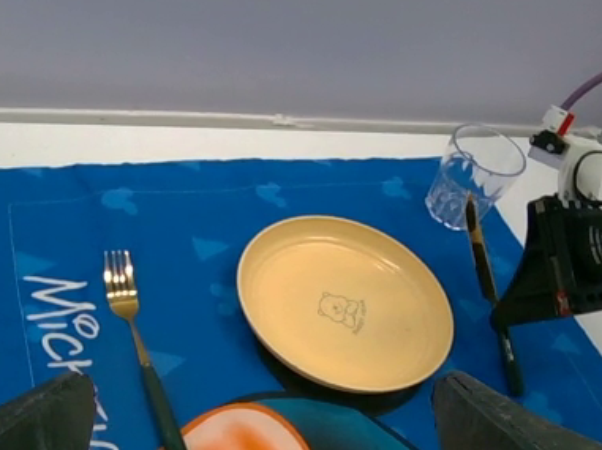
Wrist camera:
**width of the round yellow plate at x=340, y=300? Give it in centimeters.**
19.7 cm.

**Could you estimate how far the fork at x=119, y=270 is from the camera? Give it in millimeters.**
519 mm.

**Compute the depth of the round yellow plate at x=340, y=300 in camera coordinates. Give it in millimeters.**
567 mm.

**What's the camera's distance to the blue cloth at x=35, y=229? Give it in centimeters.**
52.9 cm.

